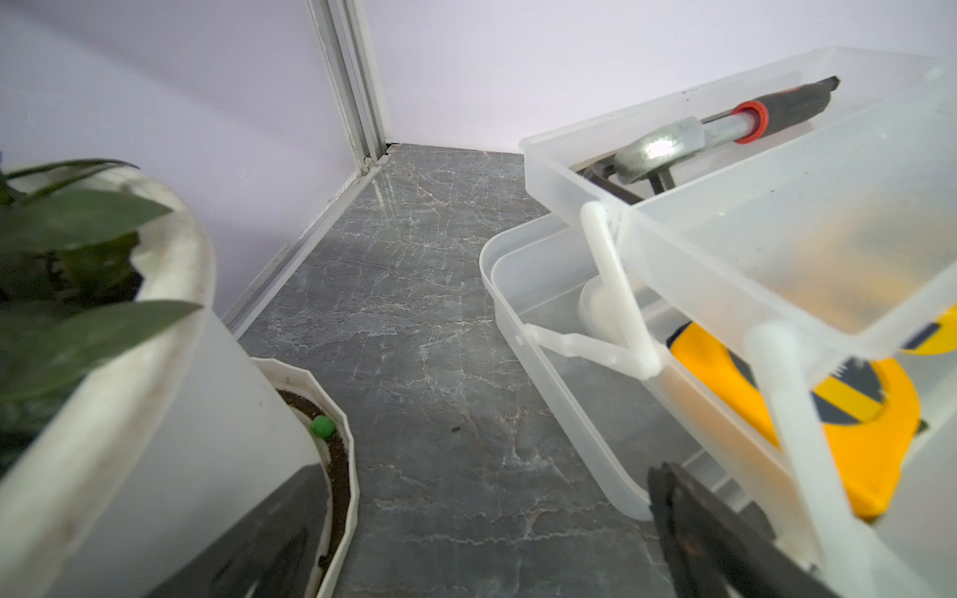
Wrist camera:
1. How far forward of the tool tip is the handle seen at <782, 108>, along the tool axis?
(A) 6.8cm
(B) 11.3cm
(B) 11.3cm
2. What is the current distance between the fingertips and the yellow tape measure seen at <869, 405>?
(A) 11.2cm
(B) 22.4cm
(A) 11.2cm
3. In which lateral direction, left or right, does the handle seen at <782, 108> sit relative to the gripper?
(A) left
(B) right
(B) right
